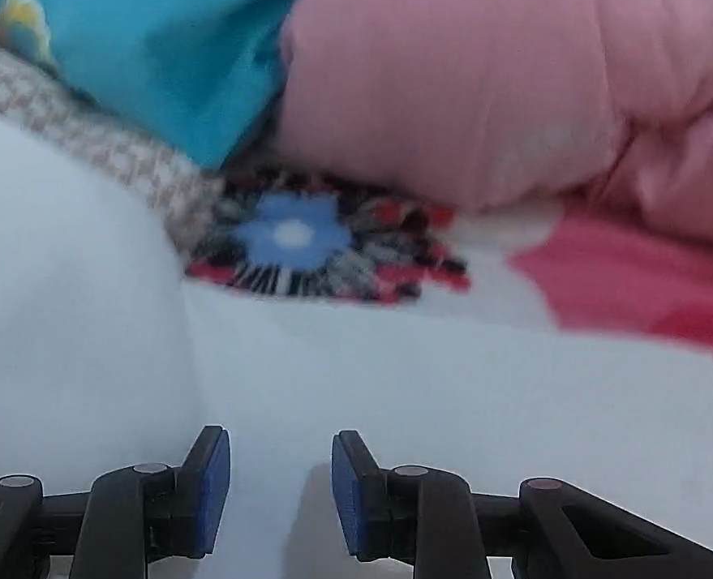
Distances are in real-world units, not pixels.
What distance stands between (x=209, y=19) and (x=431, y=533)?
7.41 inches

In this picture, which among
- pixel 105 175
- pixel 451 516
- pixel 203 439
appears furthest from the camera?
pixel 105 175

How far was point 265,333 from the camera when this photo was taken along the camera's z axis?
0.21m

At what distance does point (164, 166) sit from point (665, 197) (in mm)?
220

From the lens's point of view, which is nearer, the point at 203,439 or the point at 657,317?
the point at 203,439

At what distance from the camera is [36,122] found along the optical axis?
206mm

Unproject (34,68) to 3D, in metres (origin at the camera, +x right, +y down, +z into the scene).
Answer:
(-0.141, -0.101, 0.233)

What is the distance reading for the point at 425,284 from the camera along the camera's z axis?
0.24 meters

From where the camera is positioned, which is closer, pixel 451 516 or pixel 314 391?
pixel 451 516

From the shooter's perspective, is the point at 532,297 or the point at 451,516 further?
the point at 532,297

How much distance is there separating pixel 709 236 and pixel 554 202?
0.08 meters

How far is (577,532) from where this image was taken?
0.09 metres

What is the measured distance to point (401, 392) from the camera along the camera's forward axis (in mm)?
203

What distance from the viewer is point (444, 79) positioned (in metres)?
0.21

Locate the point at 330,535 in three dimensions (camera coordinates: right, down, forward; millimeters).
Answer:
(-6, 69, 161)

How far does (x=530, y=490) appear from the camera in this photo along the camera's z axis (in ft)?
0.33

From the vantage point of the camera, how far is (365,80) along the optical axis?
212 mm

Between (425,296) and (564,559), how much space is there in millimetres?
163

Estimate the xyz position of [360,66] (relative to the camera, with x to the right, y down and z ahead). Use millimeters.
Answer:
(3, -80, 209)

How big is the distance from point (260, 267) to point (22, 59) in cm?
15.7

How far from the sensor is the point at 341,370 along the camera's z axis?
0.21 m

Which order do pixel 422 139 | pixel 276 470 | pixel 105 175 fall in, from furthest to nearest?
pixel 422 139
pixel 105 175
pixel 276 470

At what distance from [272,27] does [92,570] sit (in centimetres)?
19.6
